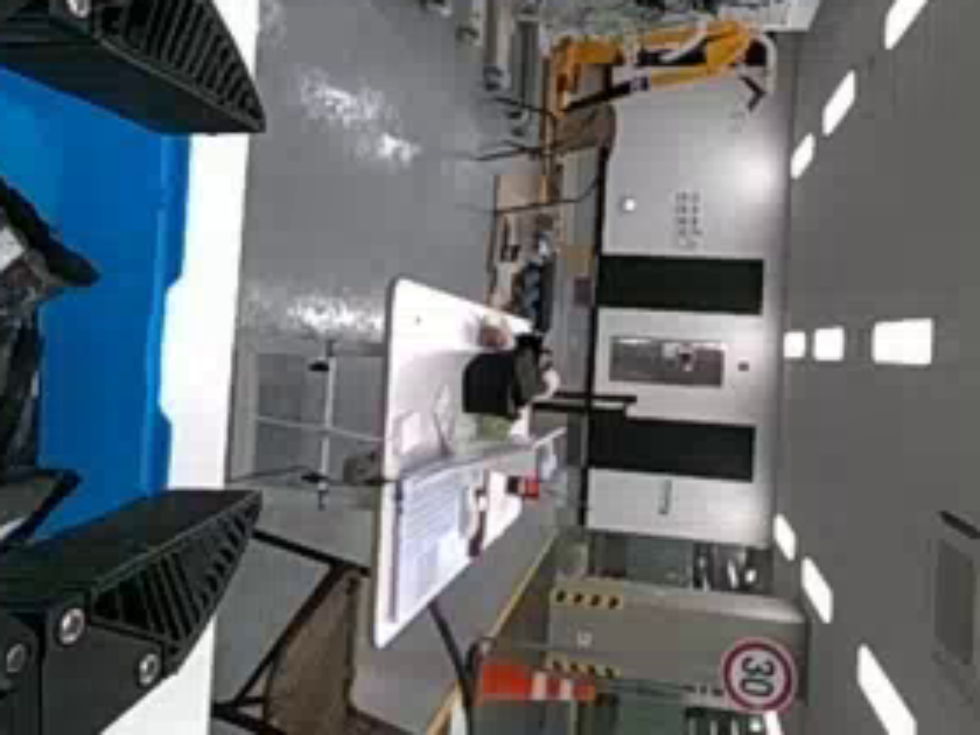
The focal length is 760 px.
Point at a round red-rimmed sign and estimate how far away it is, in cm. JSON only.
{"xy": [757, 673], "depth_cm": 477.6}
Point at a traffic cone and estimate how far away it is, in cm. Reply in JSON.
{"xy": [512, 684], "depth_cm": 467.2}
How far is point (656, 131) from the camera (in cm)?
927.8
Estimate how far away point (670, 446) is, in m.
8.831
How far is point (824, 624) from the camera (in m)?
6.611
